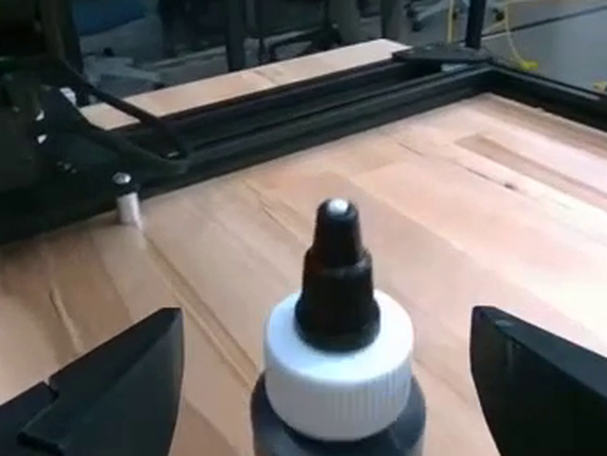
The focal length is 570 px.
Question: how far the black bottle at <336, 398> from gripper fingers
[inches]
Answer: 0.7 inches

